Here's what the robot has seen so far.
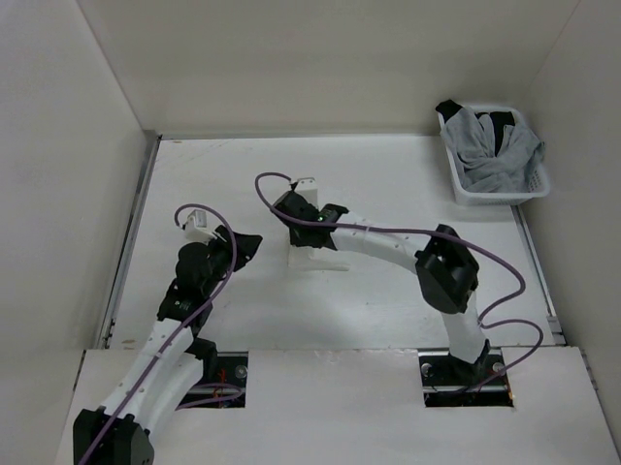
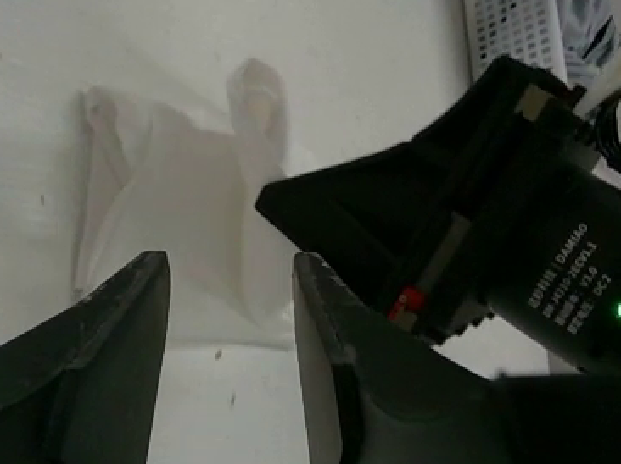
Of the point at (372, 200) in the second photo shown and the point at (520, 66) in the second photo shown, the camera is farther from the point at (372, 200) in the second photo shown.
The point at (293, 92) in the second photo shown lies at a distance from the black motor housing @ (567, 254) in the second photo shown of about 0.284 m.
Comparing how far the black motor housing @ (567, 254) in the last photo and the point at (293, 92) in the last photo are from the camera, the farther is the point at (293, 92) in the last photo.
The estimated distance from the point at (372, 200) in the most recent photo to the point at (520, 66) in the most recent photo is 0.069 m.
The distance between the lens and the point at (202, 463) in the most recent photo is 0.342 m.
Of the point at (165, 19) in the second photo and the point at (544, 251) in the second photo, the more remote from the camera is the point at (165, 19) in the second photo.
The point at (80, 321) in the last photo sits 0.100 m from the camera.
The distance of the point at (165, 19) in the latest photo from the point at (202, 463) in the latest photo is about 0.240 m.
